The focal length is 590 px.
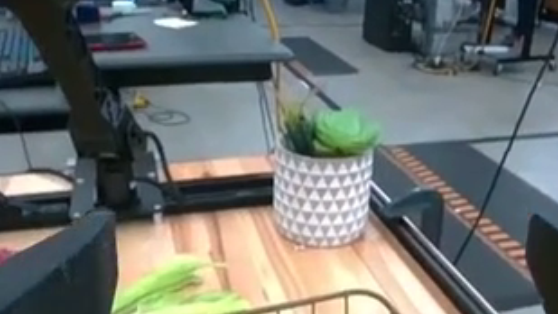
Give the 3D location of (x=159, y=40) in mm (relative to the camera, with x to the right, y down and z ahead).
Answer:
(-246, -241, 1200)

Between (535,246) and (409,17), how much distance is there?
527.2 cm

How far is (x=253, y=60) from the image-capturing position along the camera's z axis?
1.135 m

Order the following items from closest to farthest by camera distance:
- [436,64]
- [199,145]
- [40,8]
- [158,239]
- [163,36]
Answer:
1. [40,8]
2. [158,239]
3. [163,36]
4. [199,145]
5. [436,64]

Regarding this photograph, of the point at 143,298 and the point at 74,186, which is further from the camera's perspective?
the point at 74,186

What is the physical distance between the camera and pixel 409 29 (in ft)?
16.887

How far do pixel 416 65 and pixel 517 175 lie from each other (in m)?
2.066

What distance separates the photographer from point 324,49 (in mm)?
5178

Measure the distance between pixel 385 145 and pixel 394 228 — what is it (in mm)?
2443

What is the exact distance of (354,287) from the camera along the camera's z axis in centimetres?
69.3

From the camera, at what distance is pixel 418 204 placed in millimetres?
824

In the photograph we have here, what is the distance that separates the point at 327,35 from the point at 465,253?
3.734 metres

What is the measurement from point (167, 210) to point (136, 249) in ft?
0.312

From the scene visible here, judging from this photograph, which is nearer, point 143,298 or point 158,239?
point 143,298

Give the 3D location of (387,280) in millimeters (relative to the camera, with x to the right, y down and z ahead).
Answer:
(130, 148, 708)

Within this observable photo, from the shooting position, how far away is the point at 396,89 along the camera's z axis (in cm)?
419.8

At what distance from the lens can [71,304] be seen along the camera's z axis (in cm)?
8.6

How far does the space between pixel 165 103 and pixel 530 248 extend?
3.707m

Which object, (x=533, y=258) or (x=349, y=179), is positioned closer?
(x=533, y=258)

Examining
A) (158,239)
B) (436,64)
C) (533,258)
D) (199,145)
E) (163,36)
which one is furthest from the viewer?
(436,64)

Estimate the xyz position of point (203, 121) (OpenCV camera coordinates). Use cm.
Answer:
(-44.4, -20.8, 342.6)

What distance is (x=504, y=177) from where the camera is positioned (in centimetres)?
292.2

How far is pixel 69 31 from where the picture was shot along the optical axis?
632 mm
